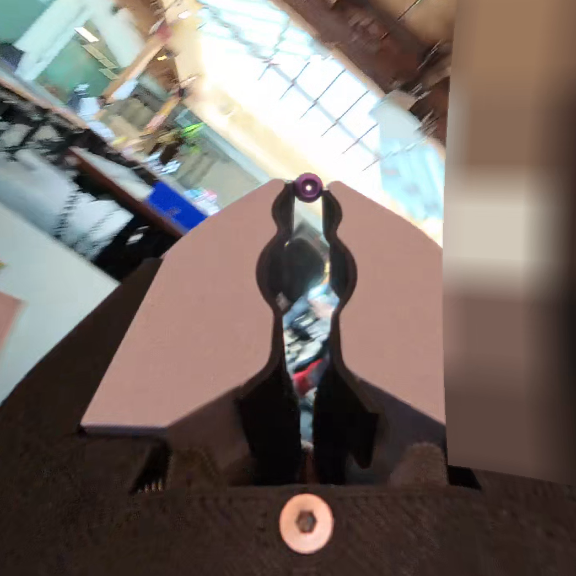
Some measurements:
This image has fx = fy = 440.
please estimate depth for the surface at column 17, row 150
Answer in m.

Approximately 4.49 metres

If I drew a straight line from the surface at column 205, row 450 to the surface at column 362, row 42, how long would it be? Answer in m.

Approximately 4.72 metres

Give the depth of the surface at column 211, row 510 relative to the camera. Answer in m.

Approximately 0.06 metres

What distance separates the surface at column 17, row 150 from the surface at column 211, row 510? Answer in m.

Approximately 5.42 metres

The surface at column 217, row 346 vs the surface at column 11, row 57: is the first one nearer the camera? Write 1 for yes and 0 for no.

1

